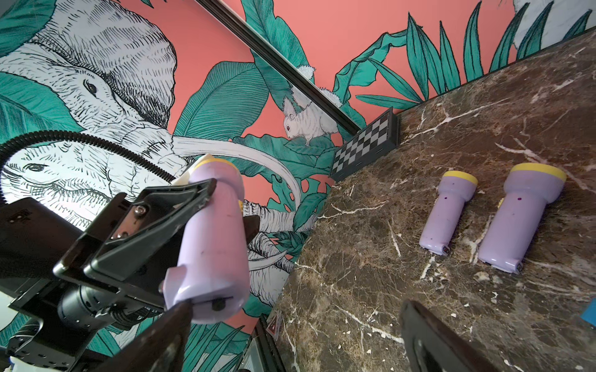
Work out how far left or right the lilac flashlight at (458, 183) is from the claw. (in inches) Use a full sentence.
The sideways correction needed to align the end effector with the lilac flashlight at (458, 183) is 9.6 inches to the right.
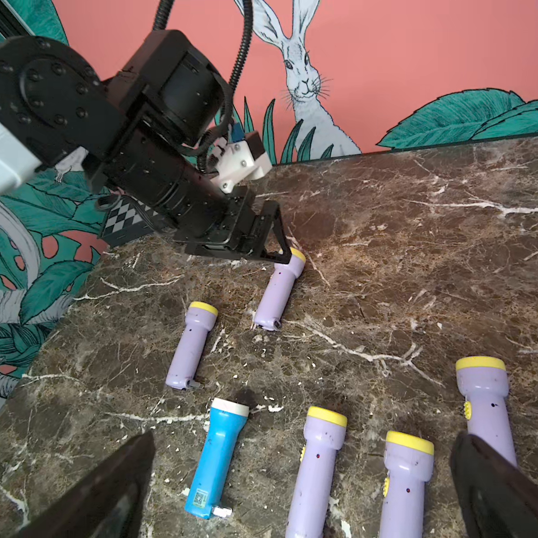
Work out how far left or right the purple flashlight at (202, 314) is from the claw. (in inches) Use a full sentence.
The sideways correction needed to align the end effector with the purple flashlight at (202, 314) is 6.2 inches to the left.
